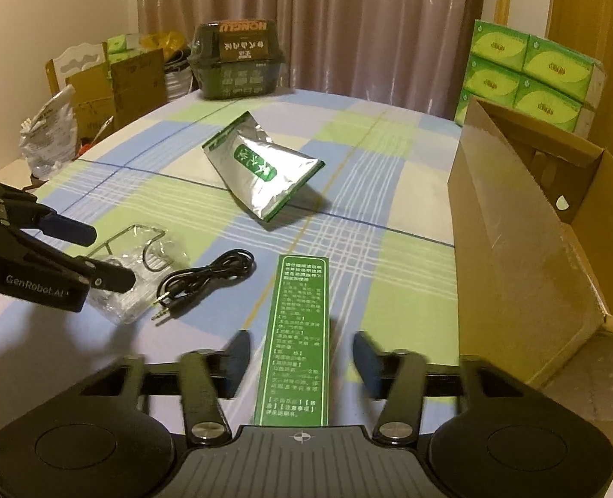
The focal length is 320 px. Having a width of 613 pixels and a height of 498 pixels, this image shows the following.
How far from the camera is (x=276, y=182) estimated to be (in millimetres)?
313

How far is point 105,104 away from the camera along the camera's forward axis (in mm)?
957

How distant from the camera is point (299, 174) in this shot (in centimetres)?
31.0

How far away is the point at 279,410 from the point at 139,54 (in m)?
1.513

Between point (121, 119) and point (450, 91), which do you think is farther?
point (450, 91)

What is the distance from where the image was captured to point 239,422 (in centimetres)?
16.6

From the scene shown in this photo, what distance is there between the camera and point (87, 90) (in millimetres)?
918

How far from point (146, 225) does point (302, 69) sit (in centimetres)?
141.2

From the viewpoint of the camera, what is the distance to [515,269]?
0.147 m

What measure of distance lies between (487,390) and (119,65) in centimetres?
134.7

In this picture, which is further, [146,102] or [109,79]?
[146,102]

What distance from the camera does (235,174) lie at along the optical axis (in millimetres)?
335

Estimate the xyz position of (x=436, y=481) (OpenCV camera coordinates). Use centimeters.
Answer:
(2.3, 4.0, 4.1)

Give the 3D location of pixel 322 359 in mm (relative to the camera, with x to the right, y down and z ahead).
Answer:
(6, 42, 119)

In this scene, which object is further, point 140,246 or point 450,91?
point 450,91

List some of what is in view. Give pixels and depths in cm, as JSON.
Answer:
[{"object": "cardboard box", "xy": [513, 265], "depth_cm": 15.0}]

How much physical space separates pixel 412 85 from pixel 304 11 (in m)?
0.621

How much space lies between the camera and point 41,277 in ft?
0.409
